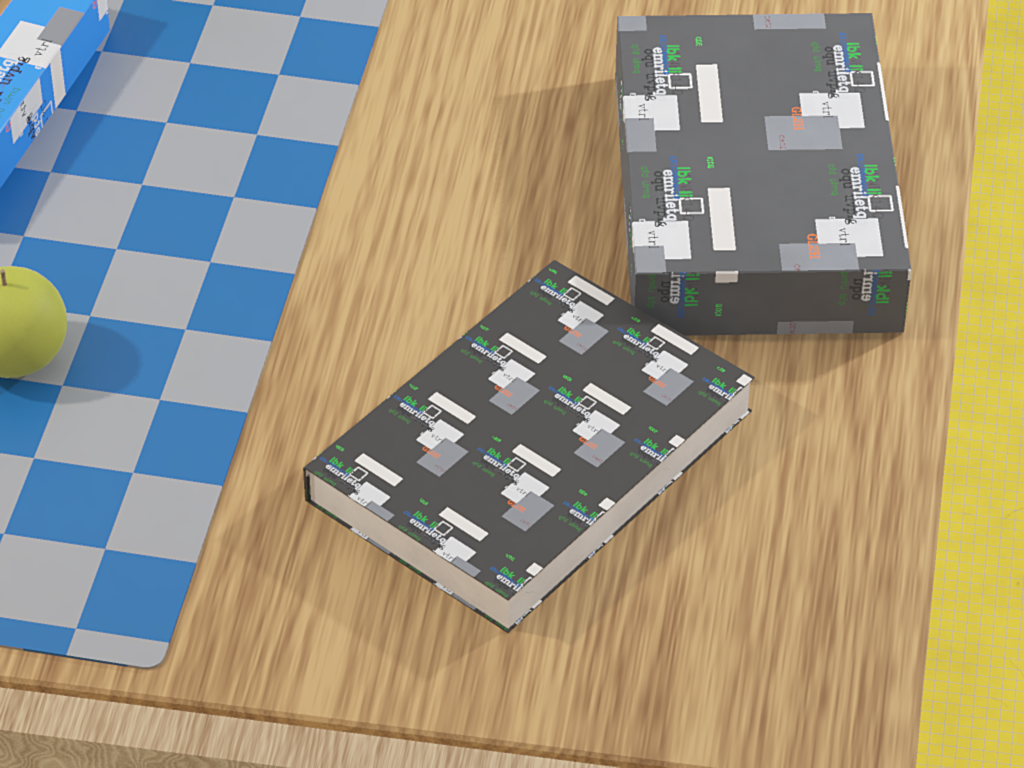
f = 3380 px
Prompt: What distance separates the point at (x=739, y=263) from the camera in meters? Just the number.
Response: 1.81

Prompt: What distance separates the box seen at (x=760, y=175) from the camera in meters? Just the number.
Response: 1.86

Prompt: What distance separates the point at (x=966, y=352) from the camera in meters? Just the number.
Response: 2.73

